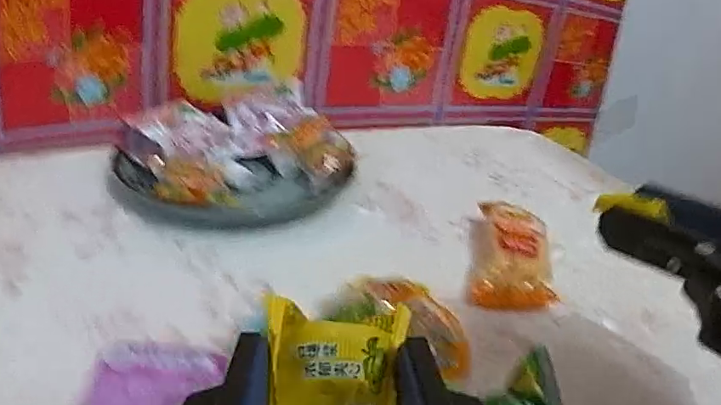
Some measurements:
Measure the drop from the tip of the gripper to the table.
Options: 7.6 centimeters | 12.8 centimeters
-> 7.6 centimeters
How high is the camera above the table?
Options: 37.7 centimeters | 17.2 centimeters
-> 17.2 centimeters
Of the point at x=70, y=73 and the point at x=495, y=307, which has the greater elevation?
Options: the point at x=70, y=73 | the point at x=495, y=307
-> the point at x=70, y=73
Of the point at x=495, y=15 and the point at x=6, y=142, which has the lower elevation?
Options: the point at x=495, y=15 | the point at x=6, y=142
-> the point at x=6, y=142
